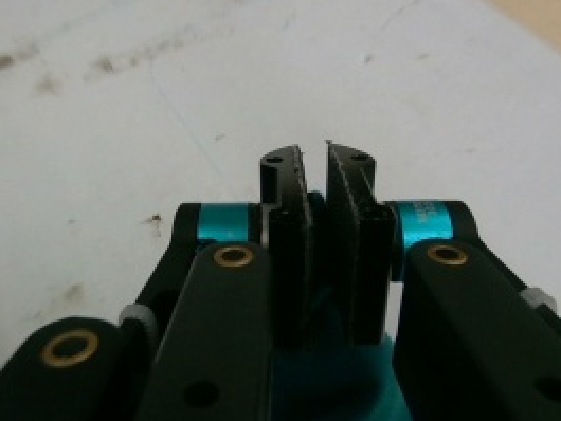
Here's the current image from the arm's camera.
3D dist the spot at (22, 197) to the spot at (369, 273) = 219mm
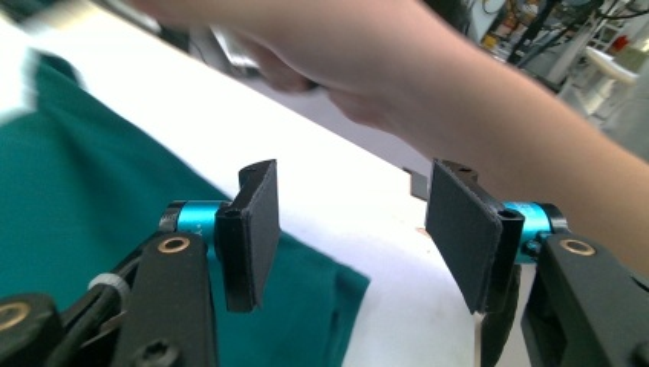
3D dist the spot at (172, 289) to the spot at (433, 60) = 129mm
